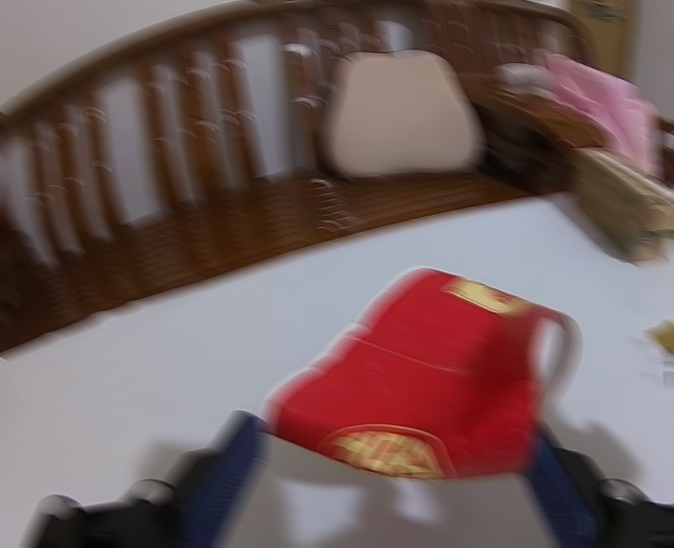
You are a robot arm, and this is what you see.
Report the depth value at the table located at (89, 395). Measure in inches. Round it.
10 inches
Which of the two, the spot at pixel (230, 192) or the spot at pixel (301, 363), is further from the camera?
the spot at pixel (230, 192)
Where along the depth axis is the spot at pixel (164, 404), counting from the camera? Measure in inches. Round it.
10 inches
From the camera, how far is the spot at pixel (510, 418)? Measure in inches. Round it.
3 inches
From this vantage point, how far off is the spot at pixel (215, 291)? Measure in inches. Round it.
14 inches
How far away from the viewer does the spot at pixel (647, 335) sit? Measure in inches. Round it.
9 inches
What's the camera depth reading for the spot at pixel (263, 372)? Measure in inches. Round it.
10 inches
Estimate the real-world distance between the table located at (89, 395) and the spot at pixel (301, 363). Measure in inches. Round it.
8 inches
